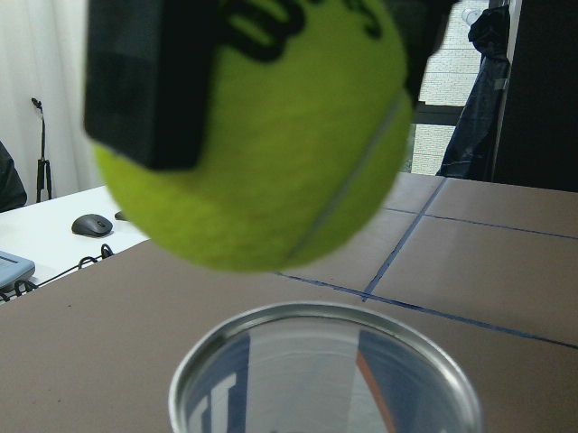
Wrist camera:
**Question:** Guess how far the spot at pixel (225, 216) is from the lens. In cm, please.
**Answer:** 10.8 cm.

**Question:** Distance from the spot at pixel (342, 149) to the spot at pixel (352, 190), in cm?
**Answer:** 1.5 cm.

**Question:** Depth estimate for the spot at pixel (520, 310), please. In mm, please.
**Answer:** 546 mm.

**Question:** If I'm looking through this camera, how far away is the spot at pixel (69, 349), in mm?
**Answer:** 454 mm.

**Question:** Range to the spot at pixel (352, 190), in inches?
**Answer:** 4.7 in.

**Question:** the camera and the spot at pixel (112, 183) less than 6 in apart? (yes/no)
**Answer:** Yes.

